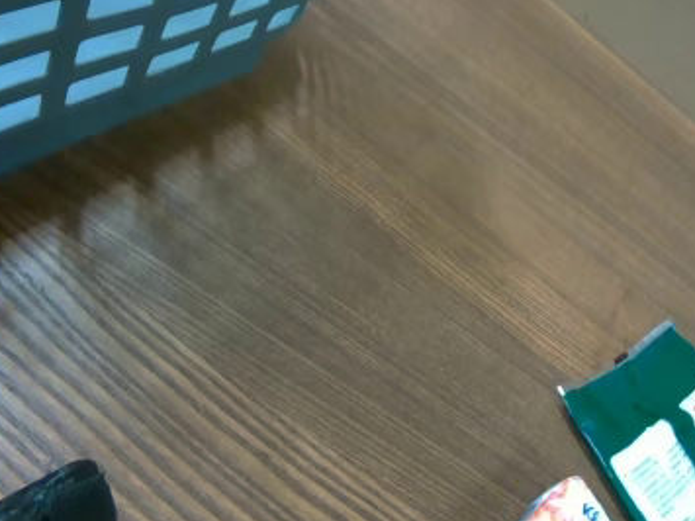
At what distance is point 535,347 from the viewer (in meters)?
0.34

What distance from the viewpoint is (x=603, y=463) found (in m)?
0.31

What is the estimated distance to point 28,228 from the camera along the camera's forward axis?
276 mm

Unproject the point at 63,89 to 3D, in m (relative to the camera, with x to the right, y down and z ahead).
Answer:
(-0.109, -0.067, 0.266)

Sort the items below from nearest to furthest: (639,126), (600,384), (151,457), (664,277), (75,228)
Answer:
(151,457)
(75,228)
(600,384)
(664,277)
(639,126)

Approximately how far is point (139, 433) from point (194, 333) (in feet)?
0.15

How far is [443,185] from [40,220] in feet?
0.70

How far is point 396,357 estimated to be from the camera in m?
0.31

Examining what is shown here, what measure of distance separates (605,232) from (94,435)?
1.115ft

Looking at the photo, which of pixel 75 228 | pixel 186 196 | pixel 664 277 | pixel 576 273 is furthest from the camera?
pixel 664 277

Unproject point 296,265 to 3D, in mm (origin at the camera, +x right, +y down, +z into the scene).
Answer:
(-23, 2, 315)

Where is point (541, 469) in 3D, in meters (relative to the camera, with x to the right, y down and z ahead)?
(0.096, 0.104, 0.304)

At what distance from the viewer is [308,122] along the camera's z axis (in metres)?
0.37

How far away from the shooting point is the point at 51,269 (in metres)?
0.27

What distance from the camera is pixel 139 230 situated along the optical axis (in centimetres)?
29.4

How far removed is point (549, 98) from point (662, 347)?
221 mm

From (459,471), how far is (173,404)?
128 millimetres

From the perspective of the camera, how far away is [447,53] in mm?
466

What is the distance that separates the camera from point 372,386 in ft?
0.97

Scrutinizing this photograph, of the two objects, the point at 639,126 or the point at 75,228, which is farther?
the point at 639,126

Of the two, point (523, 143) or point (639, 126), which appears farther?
point (639, 126)

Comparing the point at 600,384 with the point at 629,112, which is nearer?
the point at 600,384

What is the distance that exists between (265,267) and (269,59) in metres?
0.14
